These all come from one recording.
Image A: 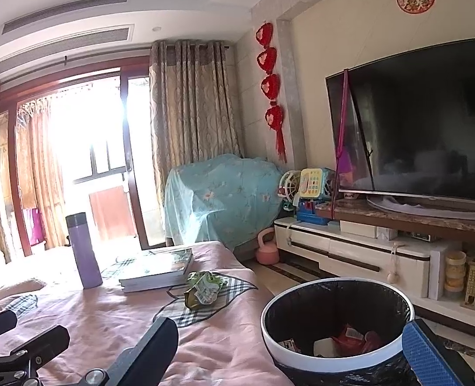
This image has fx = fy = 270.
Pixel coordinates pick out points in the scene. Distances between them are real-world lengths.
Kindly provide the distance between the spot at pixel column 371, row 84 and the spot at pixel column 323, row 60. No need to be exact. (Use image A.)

65 centimetres

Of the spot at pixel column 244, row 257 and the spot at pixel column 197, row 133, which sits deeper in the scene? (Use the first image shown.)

The spot at pixel column 197, row 133

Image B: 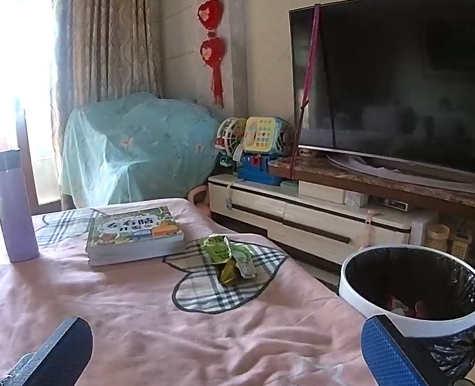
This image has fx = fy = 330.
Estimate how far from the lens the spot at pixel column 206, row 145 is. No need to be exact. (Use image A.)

281 centimetres

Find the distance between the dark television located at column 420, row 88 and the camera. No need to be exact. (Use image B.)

112 centimetres

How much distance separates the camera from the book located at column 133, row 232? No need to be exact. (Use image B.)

53 centimetres

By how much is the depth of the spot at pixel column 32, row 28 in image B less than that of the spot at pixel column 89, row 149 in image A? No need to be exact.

158 centimetres

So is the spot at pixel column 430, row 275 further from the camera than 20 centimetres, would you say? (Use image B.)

Yes

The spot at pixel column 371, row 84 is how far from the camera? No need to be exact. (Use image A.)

120 centimetres

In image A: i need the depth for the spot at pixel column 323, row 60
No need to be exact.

171 centimetres

